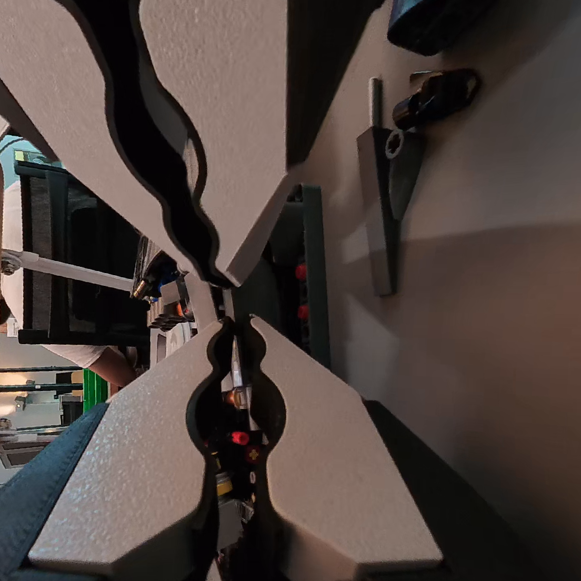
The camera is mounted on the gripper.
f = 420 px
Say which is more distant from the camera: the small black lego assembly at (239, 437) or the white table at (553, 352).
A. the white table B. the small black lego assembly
B.
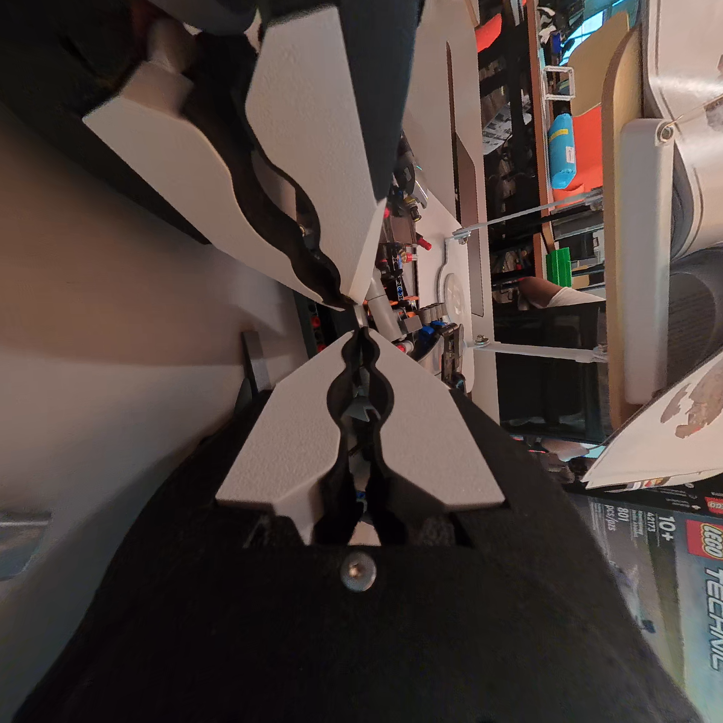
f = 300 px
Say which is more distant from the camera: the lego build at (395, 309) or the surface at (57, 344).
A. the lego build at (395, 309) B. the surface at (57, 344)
A.
